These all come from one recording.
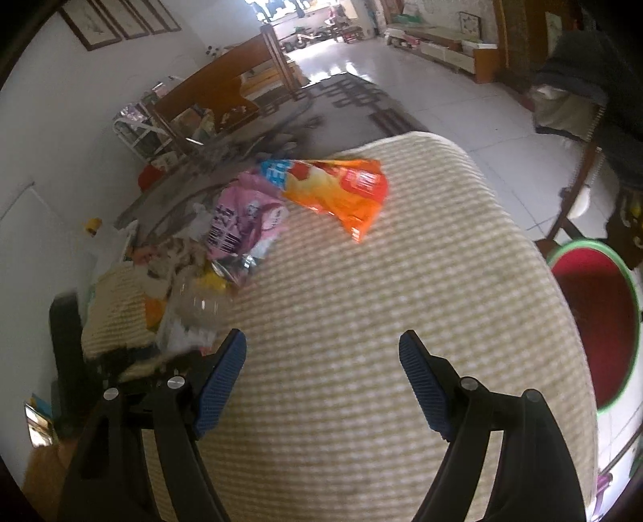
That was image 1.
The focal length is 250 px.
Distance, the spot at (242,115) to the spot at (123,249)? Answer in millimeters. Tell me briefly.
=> It comes to 460 mm.
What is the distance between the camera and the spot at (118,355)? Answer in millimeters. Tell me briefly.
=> About 183 mm.
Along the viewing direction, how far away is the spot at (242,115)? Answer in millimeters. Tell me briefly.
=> 553 mm or so.
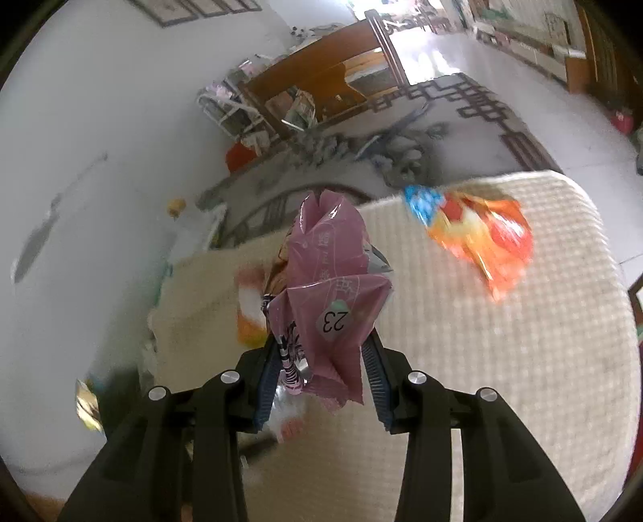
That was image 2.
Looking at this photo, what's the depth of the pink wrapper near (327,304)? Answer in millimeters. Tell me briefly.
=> Approximately 95 mm.
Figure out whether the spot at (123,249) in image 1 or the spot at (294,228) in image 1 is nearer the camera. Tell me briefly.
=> The nearer one is the spot at (294,228) in image 1.
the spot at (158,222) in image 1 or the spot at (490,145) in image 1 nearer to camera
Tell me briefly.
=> The spot at (158,222) in image 1 is closest.
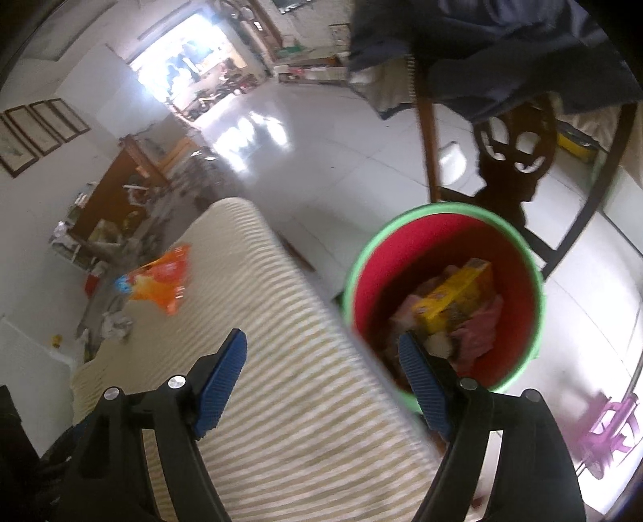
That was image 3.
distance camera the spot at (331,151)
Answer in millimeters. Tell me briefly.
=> Roughly 1554 mm from the viewpoint.
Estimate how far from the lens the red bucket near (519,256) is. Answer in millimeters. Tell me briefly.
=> 227 mm.
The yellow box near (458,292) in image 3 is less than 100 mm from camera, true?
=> no
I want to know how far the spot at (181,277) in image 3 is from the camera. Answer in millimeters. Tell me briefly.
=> It's about 301 mm away.
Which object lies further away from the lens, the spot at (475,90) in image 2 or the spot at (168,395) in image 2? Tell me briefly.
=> The spot at (475,90) in image 2 is further.
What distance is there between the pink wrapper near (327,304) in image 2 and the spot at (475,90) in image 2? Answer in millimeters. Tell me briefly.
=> Straight line: 510 mm.
